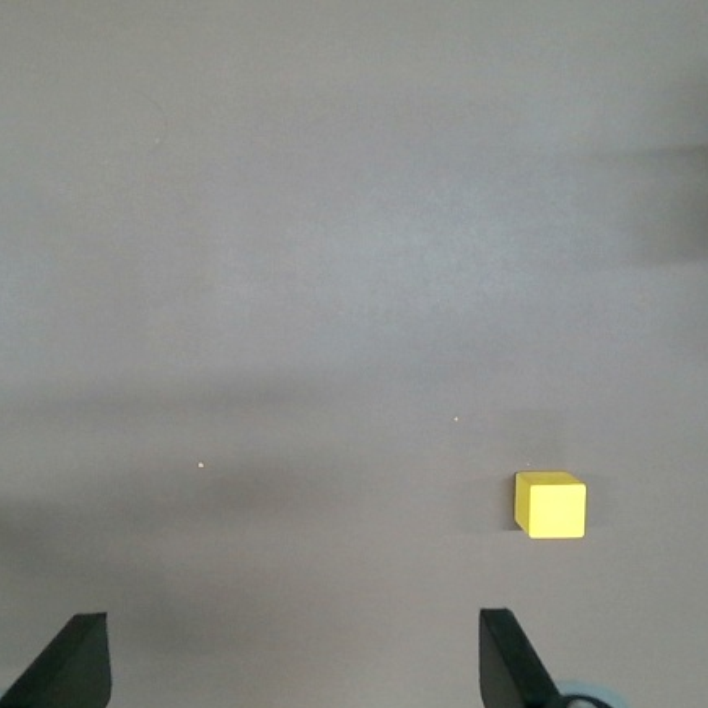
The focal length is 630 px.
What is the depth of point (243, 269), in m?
0.580
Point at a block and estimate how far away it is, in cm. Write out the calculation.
Pixel: (550, 497)
Endpoints: (515, 505), (585, 505)
Apparent size = 585 - 515 = 70 px
Real size ≈ 6.1 cm
Depth = focal length * real size / apparent size = 630 * 6.1 / 70 = 54.9 cm
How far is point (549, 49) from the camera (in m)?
0.551
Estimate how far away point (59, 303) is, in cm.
58.4
